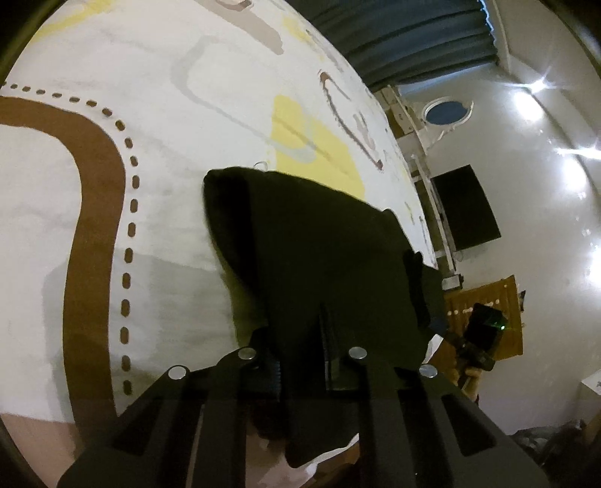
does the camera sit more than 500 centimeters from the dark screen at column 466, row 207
No.
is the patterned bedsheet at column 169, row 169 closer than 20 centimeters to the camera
Yes.
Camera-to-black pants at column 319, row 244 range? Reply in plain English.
Maybe 14.7 centimeters.
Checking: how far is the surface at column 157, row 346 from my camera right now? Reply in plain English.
6.8 centimeters, roughly.
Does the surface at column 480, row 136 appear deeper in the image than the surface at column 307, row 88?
Yes.
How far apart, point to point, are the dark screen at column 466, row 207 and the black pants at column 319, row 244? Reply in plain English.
Estimated: 239.1 centimeters.
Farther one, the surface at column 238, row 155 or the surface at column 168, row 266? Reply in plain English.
Farther: the surface at column 238, row 155
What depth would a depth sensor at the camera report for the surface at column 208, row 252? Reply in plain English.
Close to 10.2 centimeters.
